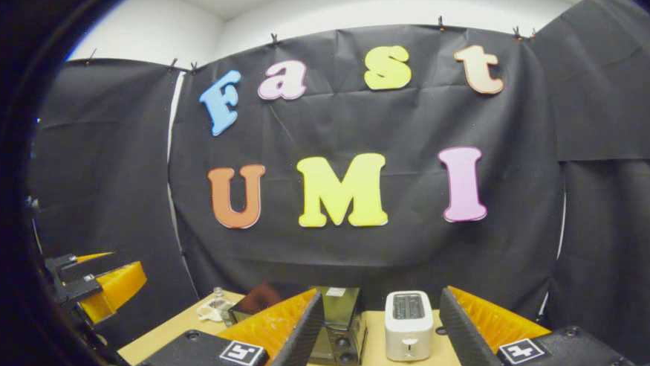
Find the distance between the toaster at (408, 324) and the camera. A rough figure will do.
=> approximately 44 centimeters
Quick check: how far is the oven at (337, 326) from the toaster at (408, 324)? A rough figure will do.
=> approximately 17 centimeters
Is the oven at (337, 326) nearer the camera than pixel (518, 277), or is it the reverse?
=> the oven at (337, 326)
